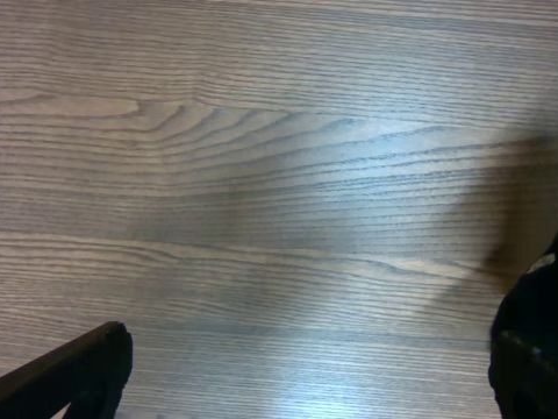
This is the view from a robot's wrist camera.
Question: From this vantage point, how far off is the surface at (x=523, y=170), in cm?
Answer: Estimated at 32.1 centimeters.

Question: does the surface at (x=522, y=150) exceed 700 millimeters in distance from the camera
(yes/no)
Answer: no

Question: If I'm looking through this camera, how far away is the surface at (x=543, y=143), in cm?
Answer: Depth: 31.8 centimeters.

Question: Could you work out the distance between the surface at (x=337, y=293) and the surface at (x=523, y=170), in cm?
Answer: roughly 20.2 centimeters

